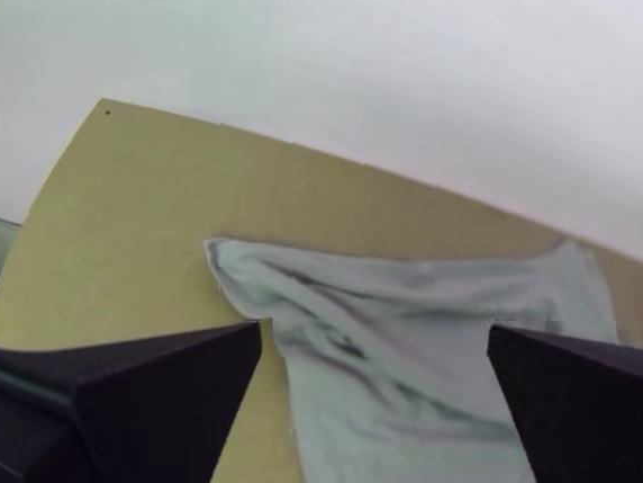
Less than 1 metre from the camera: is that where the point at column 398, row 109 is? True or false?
true

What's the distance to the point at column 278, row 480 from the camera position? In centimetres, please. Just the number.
27.3

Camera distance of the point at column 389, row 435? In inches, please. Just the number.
12.7

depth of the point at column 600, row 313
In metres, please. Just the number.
0.518

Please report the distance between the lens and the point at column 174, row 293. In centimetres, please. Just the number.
33.9

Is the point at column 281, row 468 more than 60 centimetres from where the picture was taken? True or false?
false

